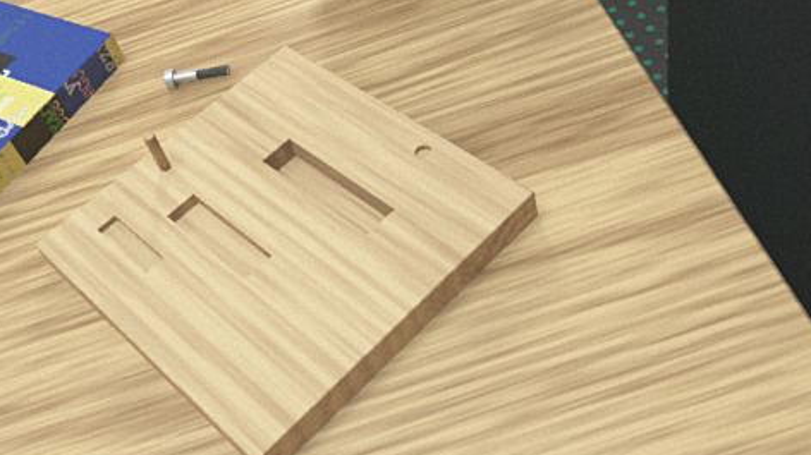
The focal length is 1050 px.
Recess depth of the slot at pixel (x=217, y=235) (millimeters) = 7 millimetres
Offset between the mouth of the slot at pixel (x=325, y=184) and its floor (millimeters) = 13 millimetres
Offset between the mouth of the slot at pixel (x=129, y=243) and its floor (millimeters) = 4 millimetres
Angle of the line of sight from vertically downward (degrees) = 39°
